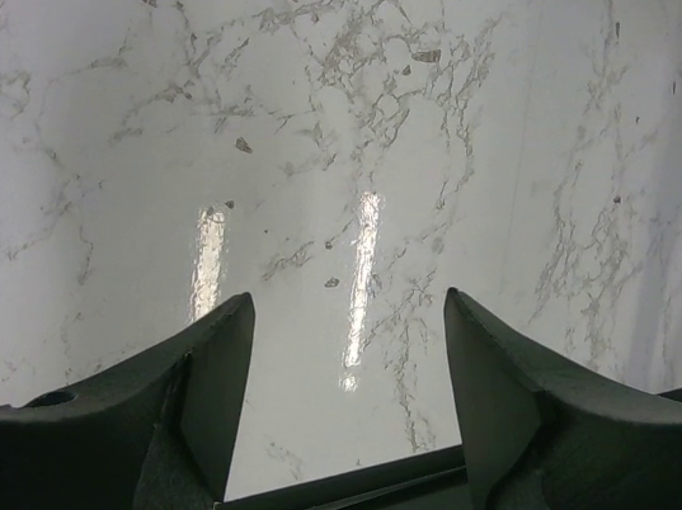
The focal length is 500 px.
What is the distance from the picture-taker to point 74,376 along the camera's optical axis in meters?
0.252

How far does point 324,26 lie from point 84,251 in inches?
7.24

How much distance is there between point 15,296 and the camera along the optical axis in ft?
0.763

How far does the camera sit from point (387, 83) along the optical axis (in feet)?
1.058

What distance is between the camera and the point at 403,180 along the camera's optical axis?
34.3 centimetres

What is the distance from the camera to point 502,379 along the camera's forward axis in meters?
0.093

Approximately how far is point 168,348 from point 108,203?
0.172 meters

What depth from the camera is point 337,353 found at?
13.29 inches

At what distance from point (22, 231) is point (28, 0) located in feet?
0.335

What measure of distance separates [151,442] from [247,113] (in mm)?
228

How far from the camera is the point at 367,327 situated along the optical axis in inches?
13.71

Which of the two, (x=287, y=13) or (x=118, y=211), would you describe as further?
(x=287, y=13)

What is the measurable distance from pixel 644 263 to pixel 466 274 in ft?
0.932

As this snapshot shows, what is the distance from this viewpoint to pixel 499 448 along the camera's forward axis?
95mm

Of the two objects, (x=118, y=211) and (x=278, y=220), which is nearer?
(x=118, y=211)

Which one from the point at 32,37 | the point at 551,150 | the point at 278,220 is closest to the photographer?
the point at 32,37

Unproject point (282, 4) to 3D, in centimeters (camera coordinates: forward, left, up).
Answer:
(27.6, 3.3, 14.1)

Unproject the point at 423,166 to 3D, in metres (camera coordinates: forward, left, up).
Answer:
(0.350, -0.059, 0.063)

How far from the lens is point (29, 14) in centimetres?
21.7

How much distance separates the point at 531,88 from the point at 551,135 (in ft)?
0.158

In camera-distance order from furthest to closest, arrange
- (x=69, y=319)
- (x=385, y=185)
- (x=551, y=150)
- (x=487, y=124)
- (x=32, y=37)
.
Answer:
(x=551, y=150), (x=487, y=124), (x=385, y=185), (x=69, y=319), (x=32, y=37)

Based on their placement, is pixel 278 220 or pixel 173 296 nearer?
pixel 173 296

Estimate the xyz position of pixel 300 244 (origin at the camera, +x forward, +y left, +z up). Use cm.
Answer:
(30.9, 2.5, 0.7)
